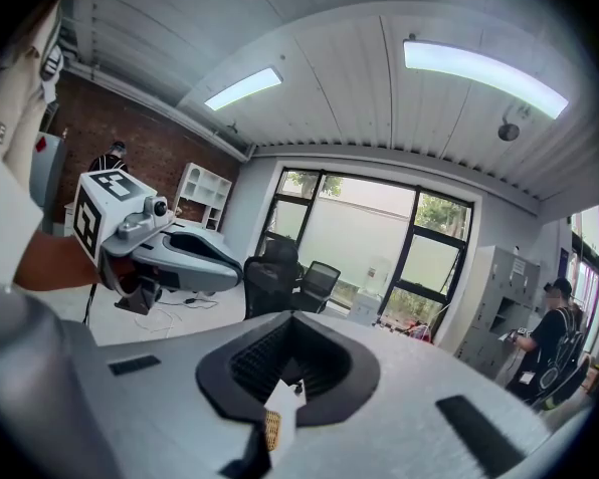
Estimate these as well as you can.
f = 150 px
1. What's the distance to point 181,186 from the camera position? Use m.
2.32
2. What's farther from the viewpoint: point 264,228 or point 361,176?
point 264,228
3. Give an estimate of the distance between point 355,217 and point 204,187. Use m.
3.03
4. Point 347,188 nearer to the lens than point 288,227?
yes
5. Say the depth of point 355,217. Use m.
2.56
